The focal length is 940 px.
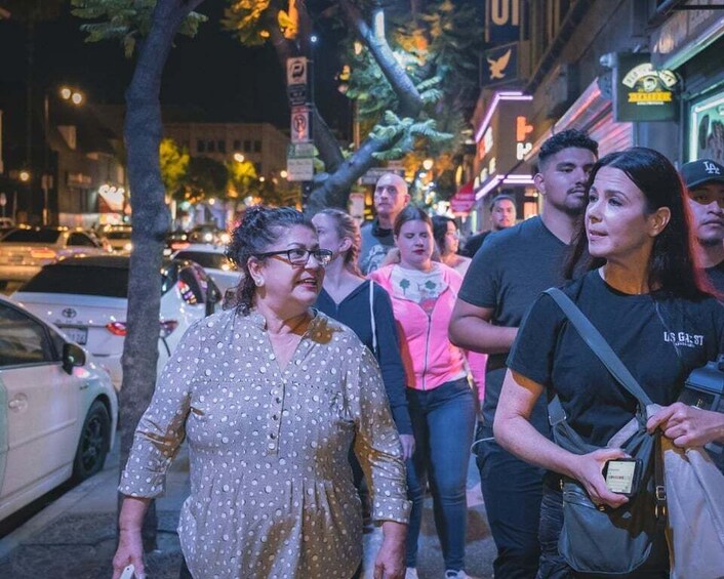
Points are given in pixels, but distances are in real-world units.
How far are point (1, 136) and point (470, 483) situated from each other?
53980 millimetres

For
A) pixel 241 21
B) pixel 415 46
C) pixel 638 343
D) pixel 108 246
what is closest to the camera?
pixel 638 343

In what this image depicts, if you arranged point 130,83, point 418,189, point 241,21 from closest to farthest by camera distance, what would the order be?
point 130,83 < point 241,21 < point 418,189

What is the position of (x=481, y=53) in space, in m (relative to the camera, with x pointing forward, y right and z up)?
(28.00, 3.56, 7.03)

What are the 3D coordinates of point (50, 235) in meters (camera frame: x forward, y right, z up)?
(26.34, -8.73, 1.53)

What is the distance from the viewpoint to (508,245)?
3.92 metres

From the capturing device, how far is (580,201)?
3.79 m

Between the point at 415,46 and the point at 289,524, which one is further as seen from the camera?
the point at 415,46

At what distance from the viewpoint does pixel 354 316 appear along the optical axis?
4.72 m

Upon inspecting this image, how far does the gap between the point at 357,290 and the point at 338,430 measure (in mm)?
1911

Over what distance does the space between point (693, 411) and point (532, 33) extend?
84.4ft

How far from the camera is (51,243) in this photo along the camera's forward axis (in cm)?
2572

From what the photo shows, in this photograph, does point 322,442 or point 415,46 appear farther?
point 415,46

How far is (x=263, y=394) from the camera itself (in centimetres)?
285

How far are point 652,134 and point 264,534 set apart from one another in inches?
411

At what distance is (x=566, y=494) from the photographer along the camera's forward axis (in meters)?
2.50

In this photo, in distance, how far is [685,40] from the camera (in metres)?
10.1

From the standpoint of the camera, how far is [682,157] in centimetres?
1108

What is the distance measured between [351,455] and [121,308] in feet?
18.1

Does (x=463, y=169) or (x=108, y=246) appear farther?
(x=463, y=169)

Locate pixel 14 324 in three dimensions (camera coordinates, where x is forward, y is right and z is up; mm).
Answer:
(6613, -2445, -246)

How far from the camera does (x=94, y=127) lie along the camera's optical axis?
72.2m

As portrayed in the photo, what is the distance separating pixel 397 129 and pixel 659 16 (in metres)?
4.28
